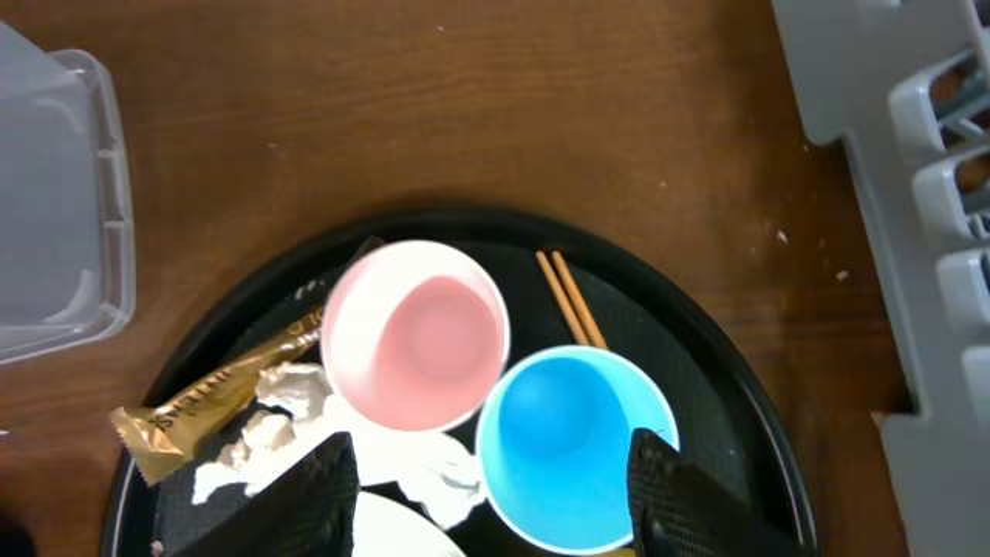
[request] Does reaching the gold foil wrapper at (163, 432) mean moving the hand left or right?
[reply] left
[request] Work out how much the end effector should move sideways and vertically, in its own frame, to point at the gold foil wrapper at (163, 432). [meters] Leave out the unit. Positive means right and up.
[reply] -0.170, -0.110
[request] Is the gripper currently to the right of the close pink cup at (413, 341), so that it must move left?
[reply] Yes.
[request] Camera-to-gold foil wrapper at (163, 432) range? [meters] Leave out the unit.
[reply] 0.254
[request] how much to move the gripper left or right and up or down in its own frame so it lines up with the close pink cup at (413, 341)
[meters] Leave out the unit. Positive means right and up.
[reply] -0.045, -0.077
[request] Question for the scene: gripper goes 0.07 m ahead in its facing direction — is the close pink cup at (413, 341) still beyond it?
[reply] Yes.
